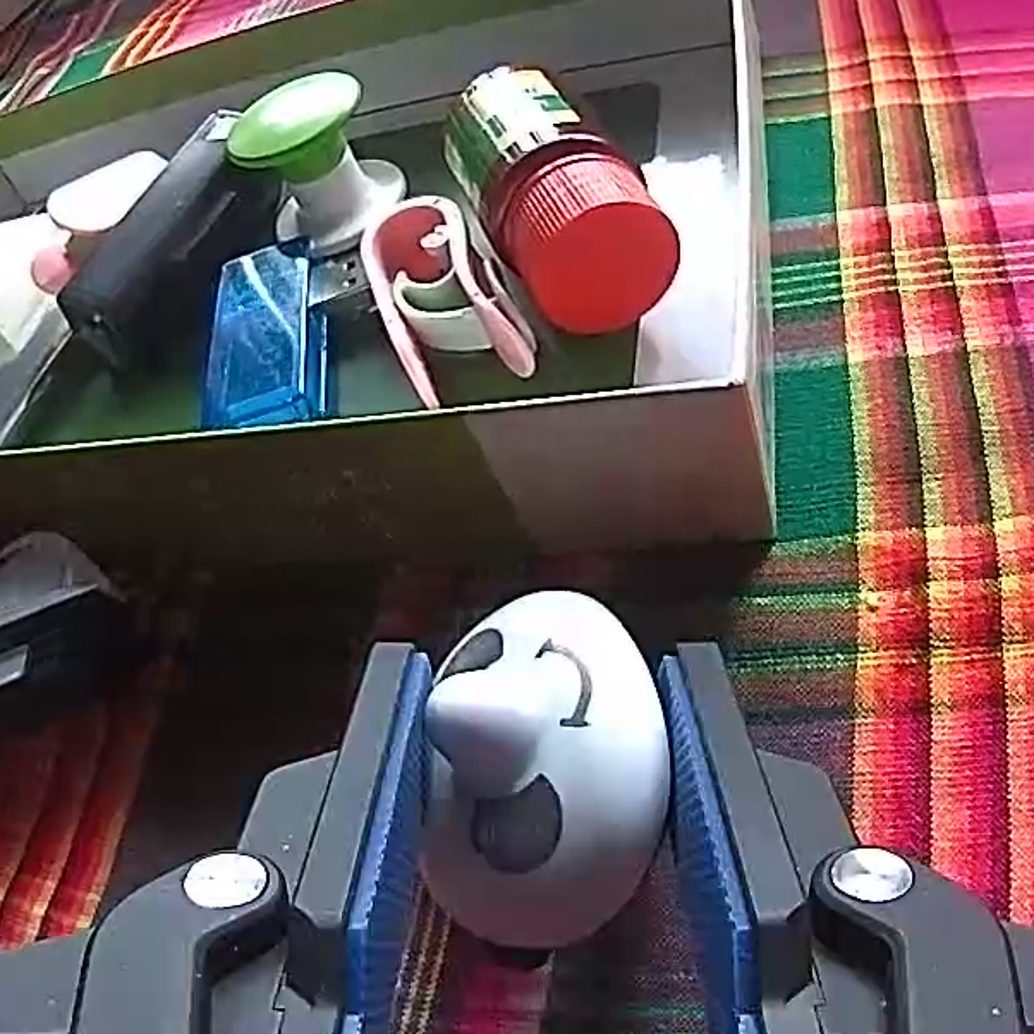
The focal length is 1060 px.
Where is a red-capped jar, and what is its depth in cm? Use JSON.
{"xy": [562, 201], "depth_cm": 17.7}
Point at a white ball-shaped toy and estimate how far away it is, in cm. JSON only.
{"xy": [543, 720], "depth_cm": 10.9}
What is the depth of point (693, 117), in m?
0.232
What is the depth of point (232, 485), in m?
0.162
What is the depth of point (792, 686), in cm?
13.9
